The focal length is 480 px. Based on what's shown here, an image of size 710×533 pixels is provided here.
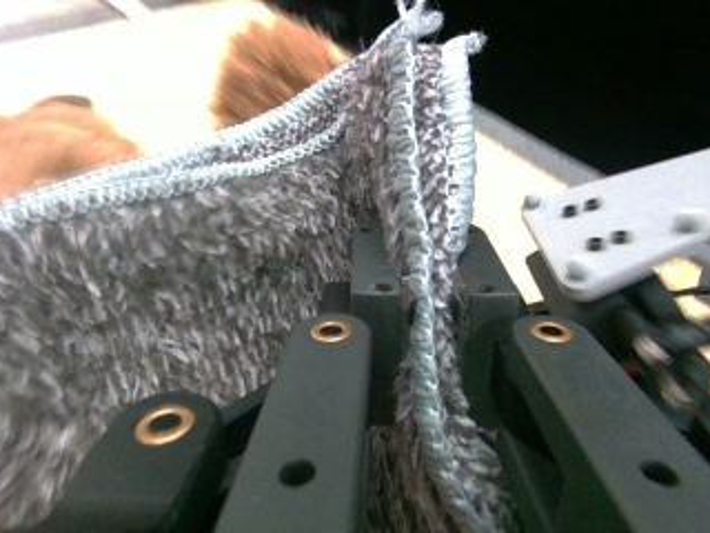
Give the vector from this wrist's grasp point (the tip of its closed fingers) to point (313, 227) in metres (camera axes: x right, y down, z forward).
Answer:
(-0.023, -0.007, 0.036)

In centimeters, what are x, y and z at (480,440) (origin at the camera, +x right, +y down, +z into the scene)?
(2.1, 2.9, 7.9)

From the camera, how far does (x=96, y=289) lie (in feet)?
0.491

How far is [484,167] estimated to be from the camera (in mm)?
394

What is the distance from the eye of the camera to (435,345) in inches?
3.37

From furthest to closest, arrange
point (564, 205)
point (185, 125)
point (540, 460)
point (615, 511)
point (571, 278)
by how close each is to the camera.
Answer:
point (185, 125) → point (564, 205) → point (571, 278) → point (540, 460) → point (615, 511)

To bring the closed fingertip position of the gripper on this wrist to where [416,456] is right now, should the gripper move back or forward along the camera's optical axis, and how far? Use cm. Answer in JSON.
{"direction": "back", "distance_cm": 2.5}

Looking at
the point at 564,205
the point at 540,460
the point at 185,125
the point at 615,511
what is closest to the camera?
the point at 615,511

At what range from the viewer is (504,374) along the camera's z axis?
0.078m

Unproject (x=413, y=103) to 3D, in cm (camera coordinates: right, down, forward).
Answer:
(1.3, -3.6, 10.6)

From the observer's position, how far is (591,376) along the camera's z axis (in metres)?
0.064

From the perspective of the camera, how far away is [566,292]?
0.135m

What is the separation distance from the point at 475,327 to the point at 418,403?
0.017 meters

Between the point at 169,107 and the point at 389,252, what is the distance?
0.344 metres

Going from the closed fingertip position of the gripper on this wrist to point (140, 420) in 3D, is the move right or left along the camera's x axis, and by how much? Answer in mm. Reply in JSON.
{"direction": "left", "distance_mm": 38}

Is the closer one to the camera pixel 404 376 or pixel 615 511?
pixel 615 511

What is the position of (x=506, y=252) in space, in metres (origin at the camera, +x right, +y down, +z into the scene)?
(0.108, -0.010, 0.336)

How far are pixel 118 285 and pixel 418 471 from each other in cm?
11.1

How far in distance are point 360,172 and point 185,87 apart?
334 millimetres

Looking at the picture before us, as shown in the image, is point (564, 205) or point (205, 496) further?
point (564, 205)

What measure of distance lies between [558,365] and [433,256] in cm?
3.4

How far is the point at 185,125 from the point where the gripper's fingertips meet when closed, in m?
0.316

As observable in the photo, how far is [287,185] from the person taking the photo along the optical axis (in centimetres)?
14.3

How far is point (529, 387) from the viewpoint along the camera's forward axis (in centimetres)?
6.7

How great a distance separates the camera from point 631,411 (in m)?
0.057

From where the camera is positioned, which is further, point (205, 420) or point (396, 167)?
point (396, 167)

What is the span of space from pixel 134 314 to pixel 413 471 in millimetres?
109
